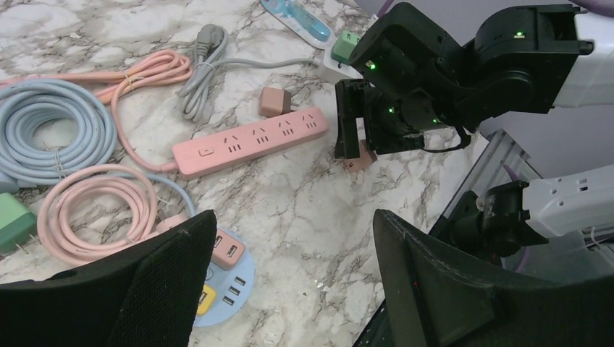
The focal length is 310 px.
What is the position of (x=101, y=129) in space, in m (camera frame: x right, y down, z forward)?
(-0.237, -0.055, 0.353)

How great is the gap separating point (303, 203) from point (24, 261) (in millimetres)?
316

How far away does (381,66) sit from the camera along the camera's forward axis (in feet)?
0.920

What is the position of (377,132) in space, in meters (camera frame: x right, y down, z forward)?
(0.084, -0.056, 0.390)

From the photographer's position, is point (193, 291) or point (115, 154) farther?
point (115, 154)

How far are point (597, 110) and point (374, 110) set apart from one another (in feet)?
1.564

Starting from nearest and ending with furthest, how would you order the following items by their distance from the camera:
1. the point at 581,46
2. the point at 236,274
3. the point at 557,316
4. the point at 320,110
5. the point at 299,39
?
1. the point at 557,316
2. the point at 581,46
3. the point at 236,274
4. the point at 320,110
5. the point at 299,39

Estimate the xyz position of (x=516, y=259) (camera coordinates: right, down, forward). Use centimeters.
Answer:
(37.6, 15.0, 56.5)

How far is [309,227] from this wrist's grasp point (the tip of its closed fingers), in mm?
299

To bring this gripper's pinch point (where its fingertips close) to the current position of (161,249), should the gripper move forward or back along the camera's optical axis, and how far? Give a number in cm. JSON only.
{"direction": "back", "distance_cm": 5.5}

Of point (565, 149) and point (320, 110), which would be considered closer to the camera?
point (320, 110)

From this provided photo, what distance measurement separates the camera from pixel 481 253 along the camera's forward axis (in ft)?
1.595

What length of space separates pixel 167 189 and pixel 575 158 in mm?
757

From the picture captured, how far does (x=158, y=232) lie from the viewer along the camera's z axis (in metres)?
0.351

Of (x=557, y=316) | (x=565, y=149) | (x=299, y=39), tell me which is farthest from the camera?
(x=565, y=149)

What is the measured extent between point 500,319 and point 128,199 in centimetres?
38.5

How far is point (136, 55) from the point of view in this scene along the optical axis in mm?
444

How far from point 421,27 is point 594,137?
0.551 m

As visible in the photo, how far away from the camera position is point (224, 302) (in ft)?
1.119

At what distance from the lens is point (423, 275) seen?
0.290 ft

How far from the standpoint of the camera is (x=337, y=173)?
1.624 ft

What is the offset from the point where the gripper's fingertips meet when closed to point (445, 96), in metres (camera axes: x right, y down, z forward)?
(0.129, -0.091, 0.131)

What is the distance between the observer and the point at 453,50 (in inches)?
11.02

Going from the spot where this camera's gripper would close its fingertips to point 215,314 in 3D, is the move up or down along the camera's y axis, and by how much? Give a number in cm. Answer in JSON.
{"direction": "down", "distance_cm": 12.9}

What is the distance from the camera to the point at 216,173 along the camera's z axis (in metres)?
0.423

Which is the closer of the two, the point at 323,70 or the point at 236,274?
the point at 236,274

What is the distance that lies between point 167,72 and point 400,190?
397 millimetres
